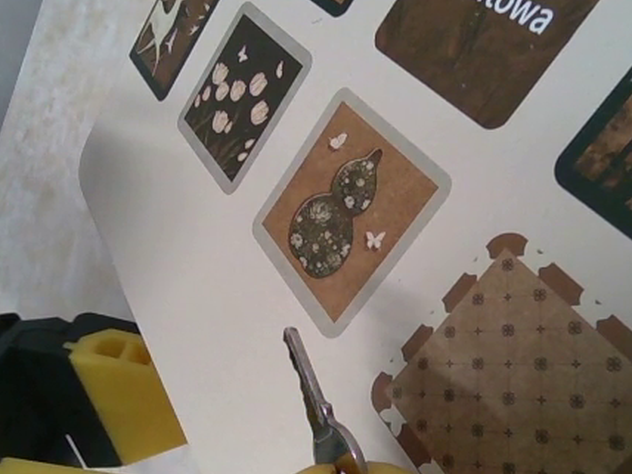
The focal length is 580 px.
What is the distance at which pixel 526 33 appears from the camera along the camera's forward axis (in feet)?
0.309

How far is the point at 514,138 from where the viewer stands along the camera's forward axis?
3.60 inches

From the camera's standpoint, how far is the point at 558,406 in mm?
77

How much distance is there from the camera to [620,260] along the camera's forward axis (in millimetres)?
76

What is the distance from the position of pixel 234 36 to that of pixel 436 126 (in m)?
0.076

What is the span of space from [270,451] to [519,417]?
0.173 ft

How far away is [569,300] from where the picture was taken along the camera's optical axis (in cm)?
7.9

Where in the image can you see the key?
(307, 387)

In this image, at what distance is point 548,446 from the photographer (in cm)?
7.6

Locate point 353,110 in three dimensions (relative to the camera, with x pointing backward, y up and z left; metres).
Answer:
(-0.118, 0.025, -0.008)

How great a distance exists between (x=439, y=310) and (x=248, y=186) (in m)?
0.062

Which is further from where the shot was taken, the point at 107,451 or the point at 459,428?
the point at 107,451

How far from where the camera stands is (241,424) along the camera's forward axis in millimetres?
121

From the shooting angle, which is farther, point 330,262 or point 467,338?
point 330,262

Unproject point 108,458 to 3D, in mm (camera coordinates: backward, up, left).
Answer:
(-223, -86, 81)

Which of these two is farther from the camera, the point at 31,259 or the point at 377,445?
the point at 31,259

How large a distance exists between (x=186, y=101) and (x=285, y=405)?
94mm

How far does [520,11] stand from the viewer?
3.79 inches
